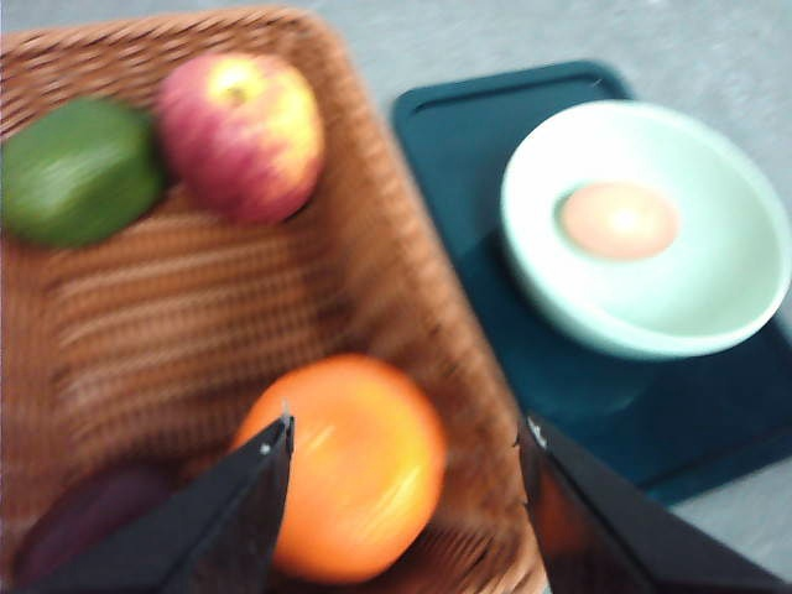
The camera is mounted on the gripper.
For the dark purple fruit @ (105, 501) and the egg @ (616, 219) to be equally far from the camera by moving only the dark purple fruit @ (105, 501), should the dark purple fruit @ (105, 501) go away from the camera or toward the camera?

Away from the camera

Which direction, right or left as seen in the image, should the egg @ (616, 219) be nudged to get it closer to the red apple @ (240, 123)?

Left

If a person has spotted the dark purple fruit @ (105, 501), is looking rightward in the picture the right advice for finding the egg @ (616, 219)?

Yes

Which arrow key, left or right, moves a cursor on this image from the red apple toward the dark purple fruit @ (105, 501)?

Left

